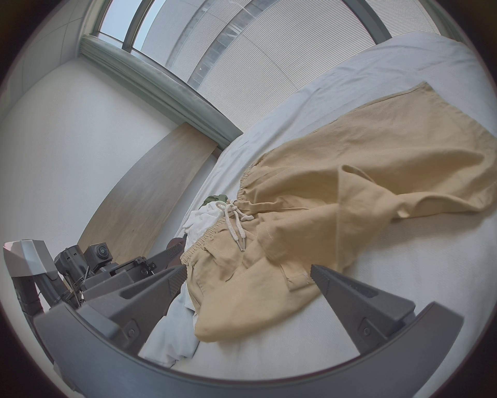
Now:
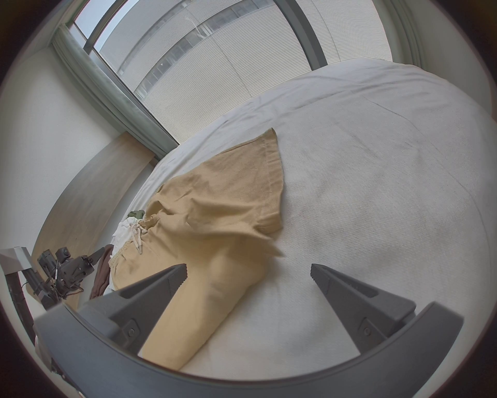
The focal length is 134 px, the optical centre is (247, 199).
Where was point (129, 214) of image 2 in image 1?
[206, 201]
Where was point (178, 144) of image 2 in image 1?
[242, 131]
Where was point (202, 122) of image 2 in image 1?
[268, 105]
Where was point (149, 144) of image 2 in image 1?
[211, 134]
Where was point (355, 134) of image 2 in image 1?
out of view
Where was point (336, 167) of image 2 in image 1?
out of view
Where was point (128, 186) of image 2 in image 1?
[193, 176]
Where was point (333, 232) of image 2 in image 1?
out of view
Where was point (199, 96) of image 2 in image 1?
[262, 77]
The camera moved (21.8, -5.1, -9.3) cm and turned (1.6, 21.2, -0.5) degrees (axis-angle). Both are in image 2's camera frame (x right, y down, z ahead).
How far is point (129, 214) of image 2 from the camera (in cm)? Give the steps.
In image 1: (206, 201)
Lens distortion: too large to triangulate
Estimated depth ≈ 46.1 cm
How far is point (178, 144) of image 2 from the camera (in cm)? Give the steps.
In image 1: (242, 131)
Lens distortion: too large to triangulate
Estimated depth ≈ 113.8 cm
